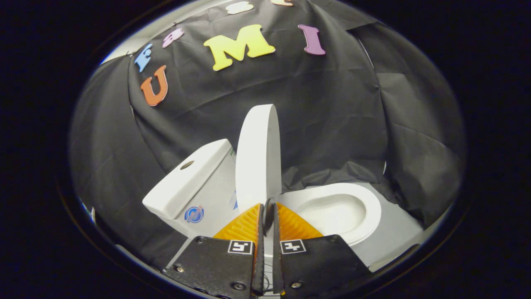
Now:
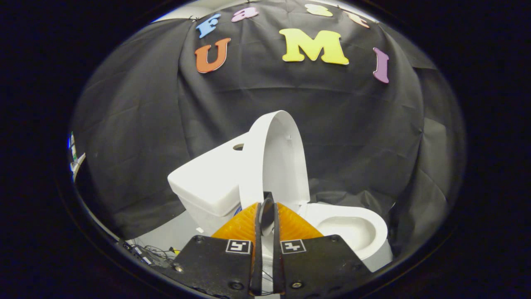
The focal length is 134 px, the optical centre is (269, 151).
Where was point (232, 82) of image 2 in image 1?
[180, 106]
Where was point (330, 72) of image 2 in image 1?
[261, 65]
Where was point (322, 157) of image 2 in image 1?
[289, 145]
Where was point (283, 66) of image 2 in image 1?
[217, 76]
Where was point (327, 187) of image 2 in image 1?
[308, 170]
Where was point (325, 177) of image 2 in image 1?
[302, 162]
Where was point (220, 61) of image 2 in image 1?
[164, 89]
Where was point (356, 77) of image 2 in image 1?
[288, 60]
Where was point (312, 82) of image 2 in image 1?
[248, 81]
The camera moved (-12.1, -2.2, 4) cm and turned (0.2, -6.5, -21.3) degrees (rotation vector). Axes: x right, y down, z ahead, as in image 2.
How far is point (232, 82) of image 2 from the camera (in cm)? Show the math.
Match in image 1: (180, 106)
Lens distortion: too large to triangulate
Depth by eye ≈ 77.8 cm
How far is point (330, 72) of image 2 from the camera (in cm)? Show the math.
Match in image 1: (261, 65)
Lens distortion: too large to triangulate
Depth by eye ≈ 58.5 cm
